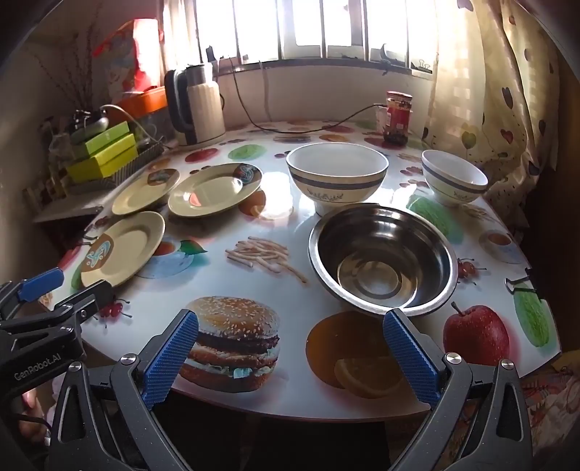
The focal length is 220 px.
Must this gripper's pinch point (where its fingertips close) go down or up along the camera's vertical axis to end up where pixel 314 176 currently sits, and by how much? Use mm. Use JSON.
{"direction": "up", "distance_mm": 100}

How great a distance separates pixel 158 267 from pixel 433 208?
0.36 m

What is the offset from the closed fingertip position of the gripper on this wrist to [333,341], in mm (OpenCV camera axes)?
(32, 34, 25)

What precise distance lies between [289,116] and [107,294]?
72.8 cm

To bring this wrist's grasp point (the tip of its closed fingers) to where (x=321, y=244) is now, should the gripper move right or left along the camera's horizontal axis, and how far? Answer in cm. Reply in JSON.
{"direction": "right", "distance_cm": 2.5}

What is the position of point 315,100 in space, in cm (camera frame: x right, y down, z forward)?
(8.5, -47.4, 61.1)

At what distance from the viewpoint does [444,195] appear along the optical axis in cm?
24.7

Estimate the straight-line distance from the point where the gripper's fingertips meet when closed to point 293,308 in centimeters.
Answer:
5.1

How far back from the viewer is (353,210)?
209 mm

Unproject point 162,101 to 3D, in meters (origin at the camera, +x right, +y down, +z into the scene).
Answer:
(-0.420, -0.478, 0.534)

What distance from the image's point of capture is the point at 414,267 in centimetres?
18.8

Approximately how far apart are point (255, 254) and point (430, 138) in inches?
25.33

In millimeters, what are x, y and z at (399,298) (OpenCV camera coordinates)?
(96, 45, 174)

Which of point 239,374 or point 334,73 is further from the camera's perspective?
point 334,73

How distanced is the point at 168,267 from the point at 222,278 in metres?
0.07

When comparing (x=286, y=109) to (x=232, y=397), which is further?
(x=286, y=109)

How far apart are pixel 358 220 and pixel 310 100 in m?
0.60

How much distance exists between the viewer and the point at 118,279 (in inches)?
7.76

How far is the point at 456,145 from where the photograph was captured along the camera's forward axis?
451 mm

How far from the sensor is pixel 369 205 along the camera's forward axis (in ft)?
0.69

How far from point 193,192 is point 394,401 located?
1.172ft

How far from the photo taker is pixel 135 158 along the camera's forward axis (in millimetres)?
468

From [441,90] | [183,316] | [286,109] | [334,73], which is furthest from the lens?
[286,109]

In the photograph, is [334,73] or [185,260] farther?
[334,73]

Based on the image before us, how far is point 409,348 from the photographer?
7.6cm

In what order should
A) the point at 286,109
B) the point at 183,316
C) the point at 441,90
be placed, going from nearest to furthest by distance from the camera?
1. the point at 183,316
2. the point at 441,90
3. the point at 286,109

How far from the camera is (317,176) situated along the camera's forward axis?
19.2 centimetres
